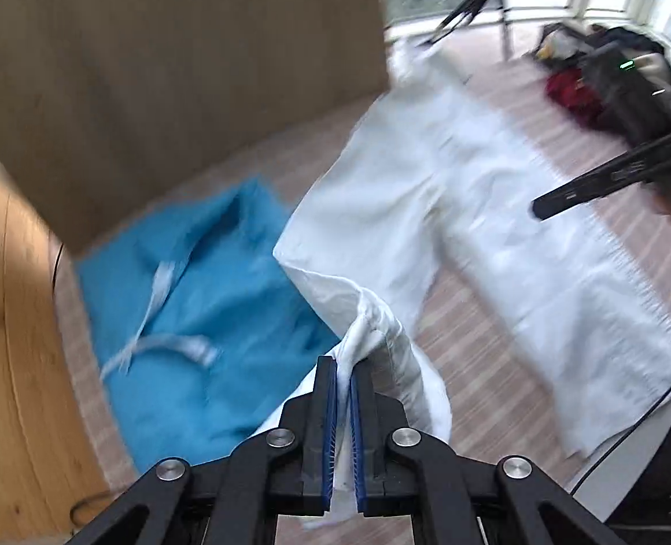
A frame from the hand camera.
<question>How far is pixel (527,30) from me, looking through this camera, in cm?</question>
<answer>approx. 64.9 cm</answer>
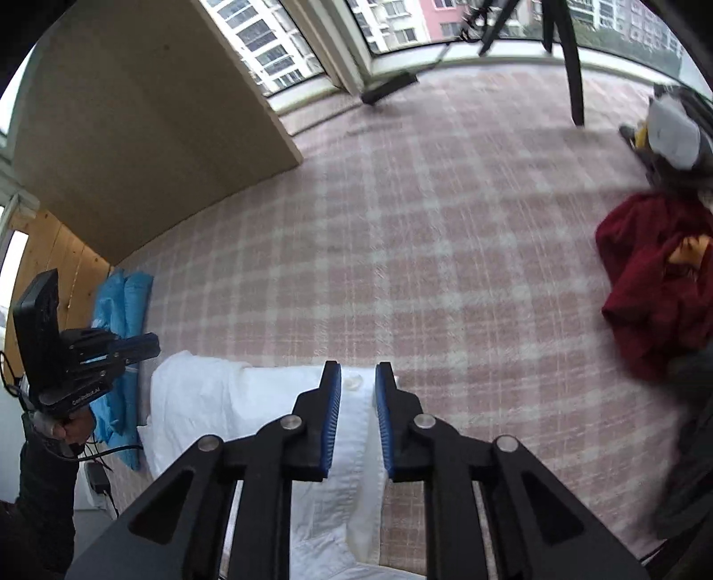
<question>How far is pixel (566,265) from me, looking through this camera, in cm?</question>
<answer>approx. 14.2 cm</answer>
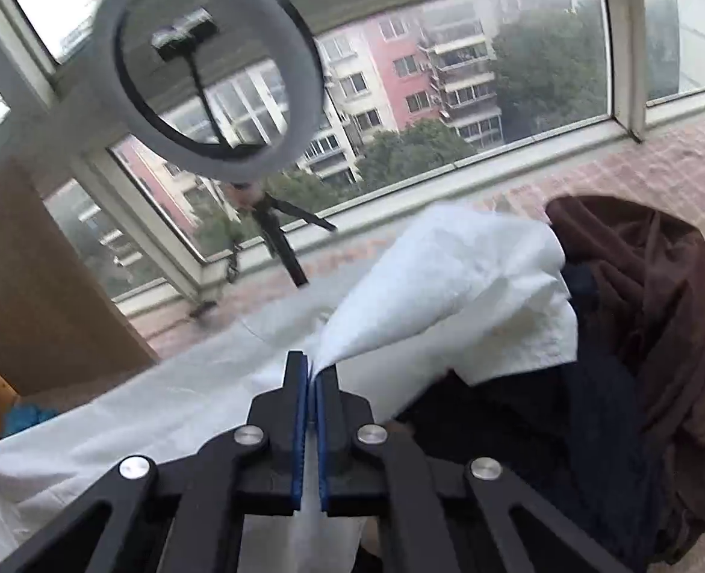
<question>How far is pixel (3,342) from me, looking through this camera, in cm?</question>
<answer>approx. 54.2 cm</answer>
